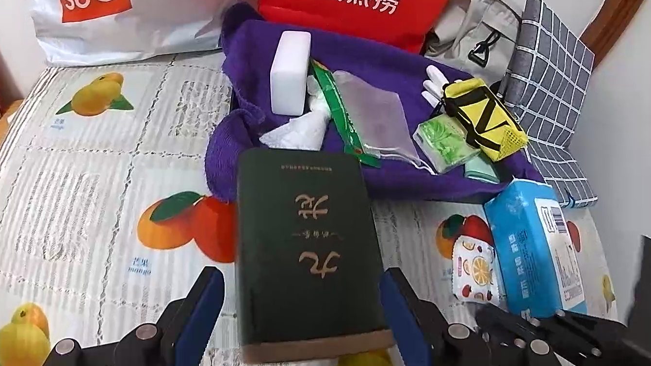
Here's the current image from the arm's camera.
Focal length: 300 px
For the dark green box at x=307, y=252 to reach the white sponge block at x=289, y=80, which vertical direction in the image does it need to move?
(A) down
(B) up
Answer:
B
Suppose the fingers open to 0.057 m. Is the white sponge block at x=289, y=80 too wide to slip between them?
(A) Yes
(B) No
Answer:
B
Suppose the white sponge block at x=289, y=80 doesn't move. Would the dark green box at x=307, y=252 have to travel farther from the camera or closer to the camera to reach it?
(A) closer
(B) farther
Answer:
B
